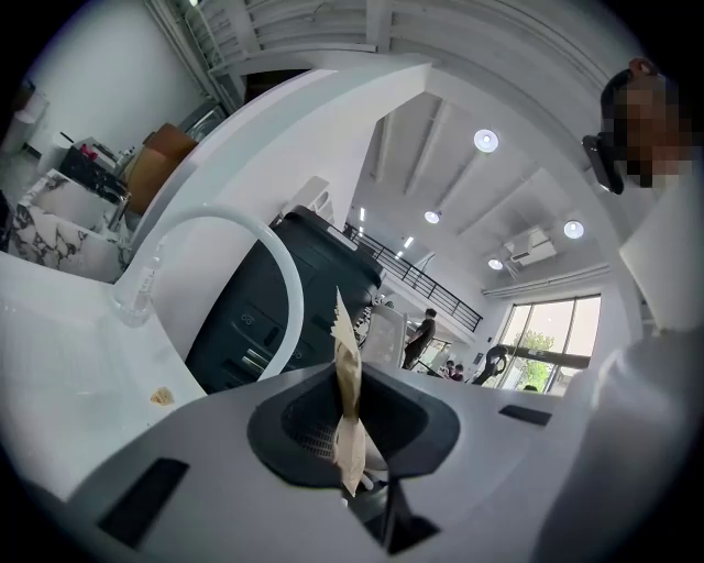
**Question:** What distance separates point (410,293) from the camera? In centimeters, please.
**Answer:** Roughly 546.5cm.

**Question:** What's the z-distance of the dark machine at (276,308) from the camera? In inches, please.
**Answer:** Roughly 22.7in from the viewpoint.

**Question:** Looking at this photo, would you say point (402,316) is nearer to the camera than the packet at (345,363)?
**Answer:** no

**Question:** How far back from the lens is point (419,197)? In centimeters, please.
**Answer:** It's about 514.9cm away.

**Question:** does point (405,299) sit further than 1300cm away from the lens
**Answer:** no

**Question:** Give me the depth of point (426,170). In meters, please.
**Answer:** Maybe 4.349m.

